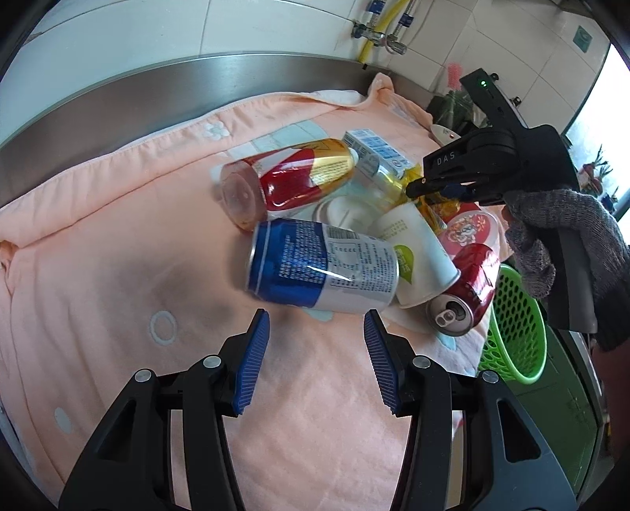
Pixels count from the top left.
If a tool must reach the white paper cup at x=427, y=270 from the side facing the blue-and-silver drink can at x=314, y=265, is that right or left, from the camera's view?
left
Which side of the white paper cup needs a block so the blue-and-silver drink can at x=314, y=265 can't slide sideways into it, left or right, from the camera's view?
left
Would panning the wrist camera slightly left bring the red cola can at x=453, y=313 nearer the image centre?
no
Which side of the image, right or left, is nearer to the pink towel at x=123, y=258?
left
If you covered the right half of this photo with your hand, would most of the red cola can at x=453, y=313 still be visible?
no
